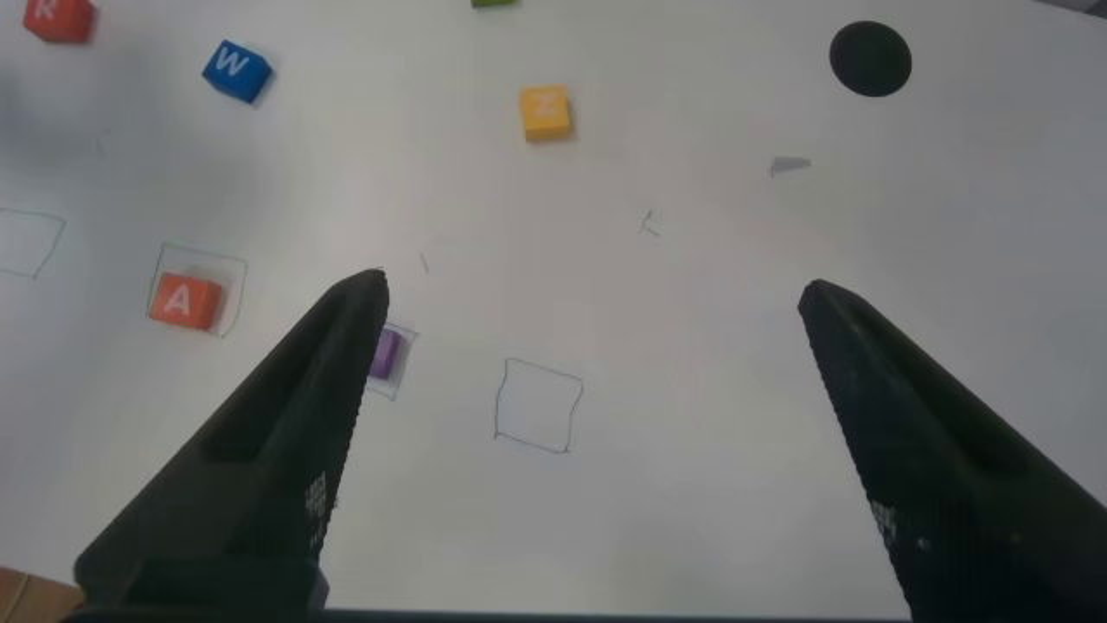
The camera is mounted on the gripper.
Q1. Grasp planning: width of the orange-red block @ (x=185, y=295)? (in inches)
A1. Approximately 1.4 inches

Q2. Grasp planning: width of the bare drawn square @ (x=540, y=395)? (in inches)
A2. Approximately 1.9 inches

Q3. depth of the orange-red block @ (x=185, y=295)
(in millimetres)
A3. Approximately 337 millimetres

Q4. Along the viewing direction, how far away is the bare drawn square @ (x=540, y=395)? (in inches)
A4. Approximately 13.7 inches

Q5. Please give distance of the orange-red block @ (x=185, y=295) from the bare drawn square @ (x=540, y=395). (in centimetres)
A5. Approximately 22.3 centimetres

